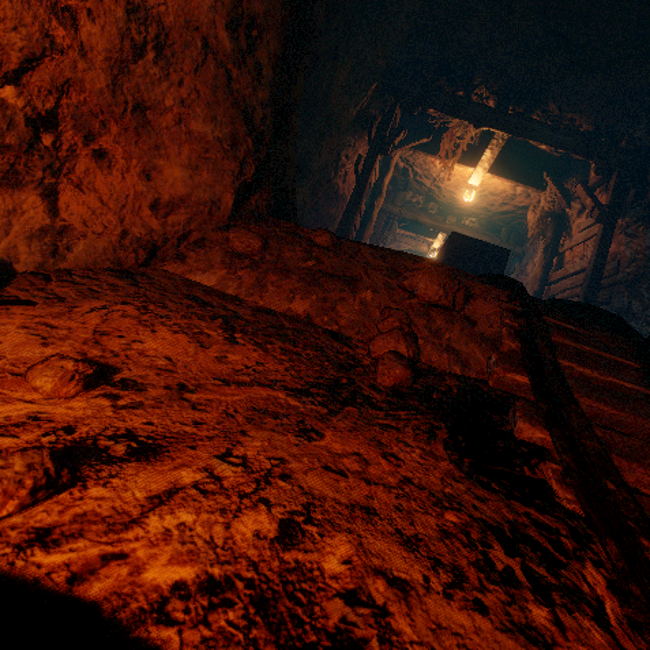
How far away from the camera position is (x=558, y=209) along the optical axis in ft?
30.7

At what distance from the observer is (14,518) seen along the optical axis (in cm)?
83

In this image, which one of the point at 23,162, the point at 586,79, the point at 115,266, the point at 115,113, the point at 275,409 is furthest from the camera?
the point at 586,79

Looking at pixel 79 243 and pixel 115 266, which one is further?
pixel 115 266

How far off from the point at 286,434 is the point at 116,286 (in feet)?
4.28

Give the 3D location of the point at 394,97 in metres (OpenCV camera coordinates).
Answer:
(1.22, -3.97, 7.17)

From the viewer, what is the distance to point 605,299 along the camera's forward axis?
6557 mm

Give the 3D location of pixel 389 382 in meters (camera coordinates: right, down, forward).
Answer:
(0.29, 0.24, 1.92)

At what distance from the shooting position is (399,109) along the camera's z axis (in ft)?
26.4

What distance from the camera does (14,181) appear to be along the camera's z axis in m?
1.88

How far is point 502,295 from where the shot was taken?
106 inches

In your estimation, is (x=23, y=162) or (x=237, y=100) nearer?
(x=23, y=162)

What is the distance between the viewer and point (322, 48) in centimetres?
445

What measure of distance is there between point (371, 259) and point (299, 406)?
4.90 feet

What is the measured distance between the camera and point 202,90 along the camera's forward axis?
2428 millimetres

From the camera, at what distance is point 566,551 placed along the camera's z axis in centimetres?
108

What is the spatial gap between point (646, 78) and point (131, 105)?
23.8ft

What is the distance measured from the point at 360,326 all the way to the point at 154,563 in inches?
67.6

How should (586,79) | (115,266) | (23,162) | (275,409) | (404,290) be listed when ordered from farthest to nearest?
1. (586,79)
2. (404,290)
3. (115,266)
4. (23,162)
5. (275,409)

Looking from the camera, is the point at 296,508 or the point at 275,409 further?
the point at 275,409

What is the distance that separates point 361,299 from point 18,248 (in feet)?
5.32

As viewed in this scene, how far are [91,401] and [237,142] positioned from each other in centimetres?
198

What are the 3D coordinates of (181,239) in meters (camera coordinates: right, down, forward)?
(-0.81, -0.51, 2.58)
